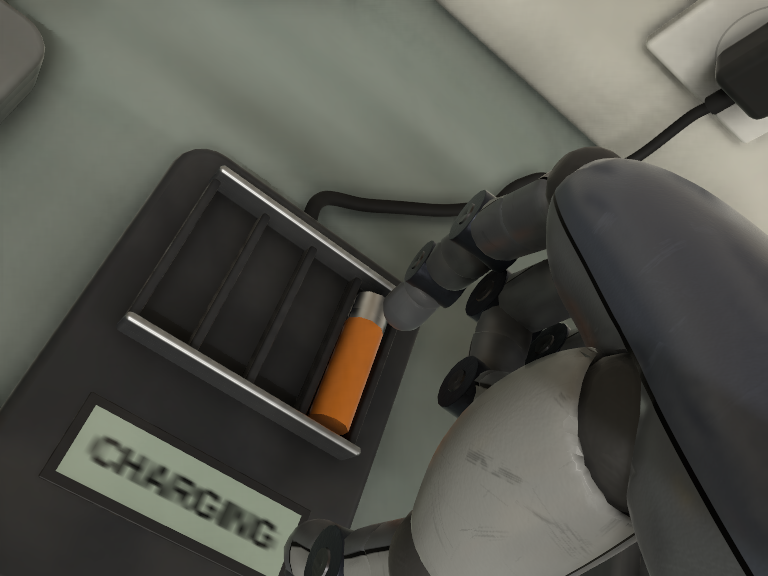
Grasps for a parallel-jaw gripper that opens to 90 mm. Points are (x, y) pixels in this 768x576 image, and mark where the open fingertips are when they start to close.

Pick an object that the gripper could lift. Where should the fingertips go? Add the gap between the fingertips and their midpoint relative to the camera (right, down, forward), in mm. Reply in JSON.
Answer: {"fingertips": [[220, 431], [322, 222]], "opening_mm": 87, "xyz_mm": [-36, 9, 237]}

